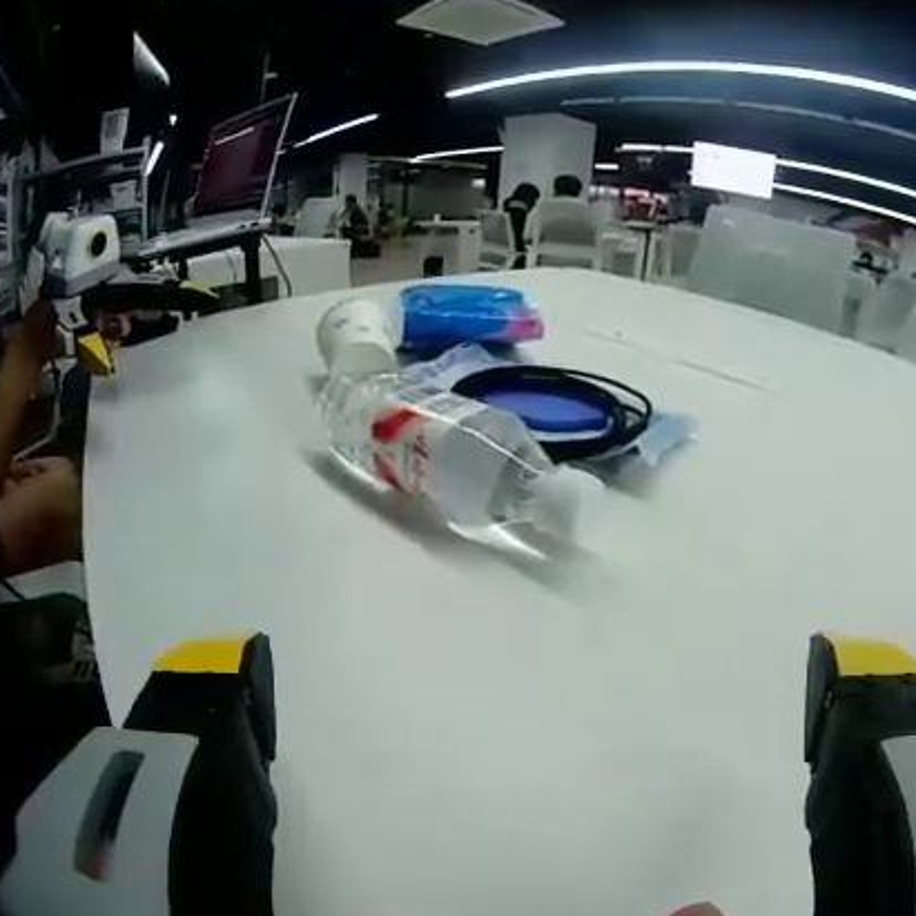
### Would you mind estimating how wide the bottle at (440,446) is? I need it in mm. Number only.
54

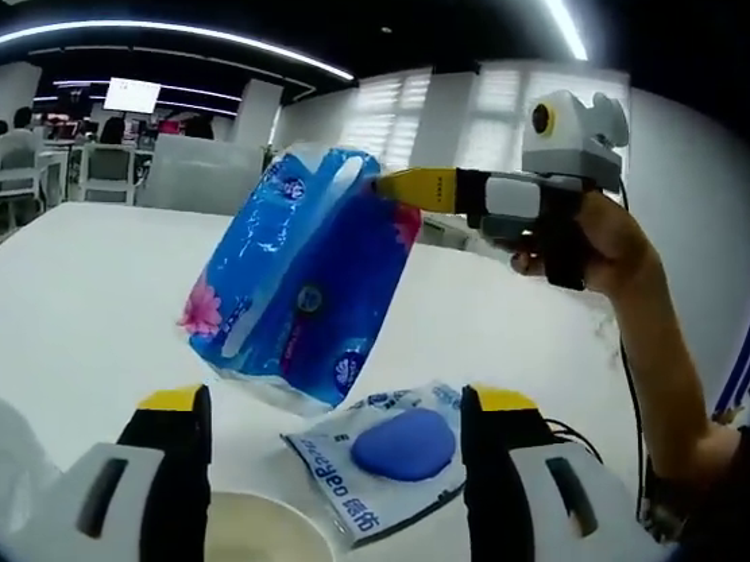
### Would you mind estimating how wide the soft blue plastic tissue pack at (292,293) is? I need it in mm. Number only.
92

